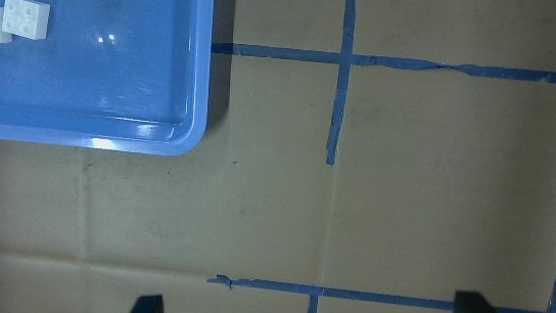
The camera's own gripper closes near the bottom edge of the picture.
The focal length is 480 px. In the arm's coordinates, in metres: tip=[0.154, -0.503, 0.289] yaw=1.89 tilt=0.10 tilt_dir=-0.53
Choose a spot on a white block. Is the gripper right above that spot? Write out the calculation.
White block: at (25, 14)
Going straight down, the gripper lands at: (307, 137)
Offset right in the picture ~ -0.250 m
Offset up in the picture ~ 0.120 m
Picture right, in the arm's axes = (cos(yaw), sin(yaw)) = (cos(1.89), sin(1.89)) = (-0.314, 0.949)
Picture up, in the arm's axes = (-sin(yaw), cos(yaw)) = (-0.949, -0.314)
Move = offset right * picture right + offset up * picture up = -0.250 * (-0.314, 0.949) + 0.120 * (-0.949, -0.314) = (-0.035, -0.275) m
Goal = tip + move = (0.154, -0.503) + (-0.035, -0.275) = (0.119, -0.778) m
Length of the move = sqrt((-0.035)**2 + (-0.275)**2) = 0.277 m
Lined up (within 0.02 m)? 0.277 >= 0.02, so no
